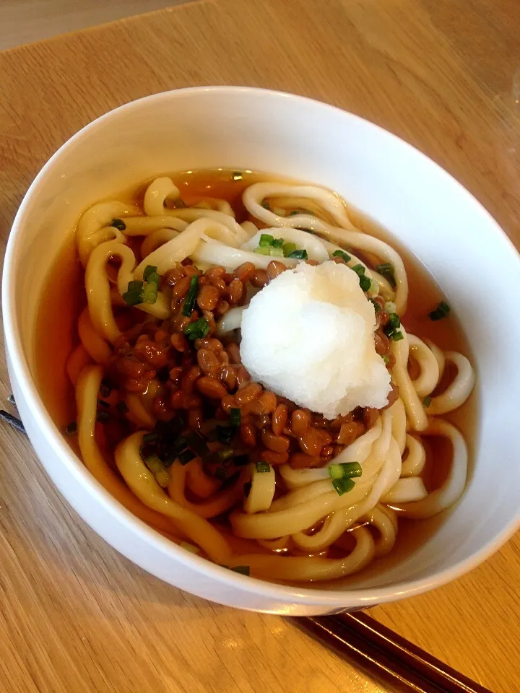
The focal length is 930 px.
Taking depth into account, the spot at <331, 186> and the white radish mound at pixel <315, 341> are 98 mm apart.
The white radish mound at pixel <315, 341> has a depth from the camera of 283 mm.
From the look of it, the spot at <14, 484> is 281 mm from the camera.
The spot at <445, 318> lies at a distance from the spot at <14, 484> of about 172 mm.
The camera sees the spot at <445, 318> at a depth of 358 mm.
The estimated depth of the spot at <183, 188> from the camera is 355 mm.
Along the camera's viewing axis, the spot at <331, 186> is 360 mm out.
